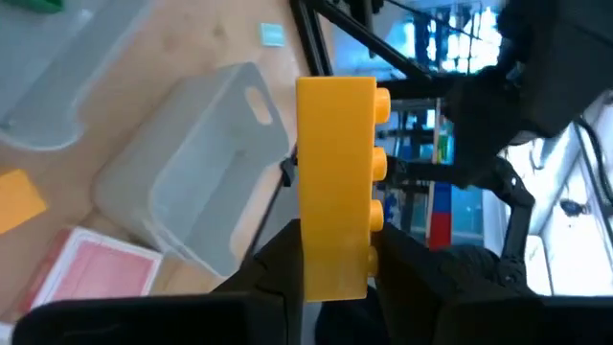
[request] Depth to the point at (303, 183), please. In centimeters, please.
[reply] Close to 8.4 cm.
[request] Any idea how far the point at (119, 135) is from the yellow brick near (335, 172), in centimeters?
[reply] Close to 26.2 cm.
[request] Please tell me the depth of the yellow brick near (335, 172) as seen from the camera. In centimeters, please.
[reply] Roughly 8.3 cm from the viewpoint.
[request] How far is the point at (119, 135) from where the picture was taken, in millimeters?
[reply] Approximately 274 mm.
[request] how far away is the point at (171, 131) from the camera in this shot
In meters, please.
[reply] 0.255 m or so.
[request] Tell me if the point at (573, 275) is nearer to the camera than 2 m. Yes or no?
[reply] No.
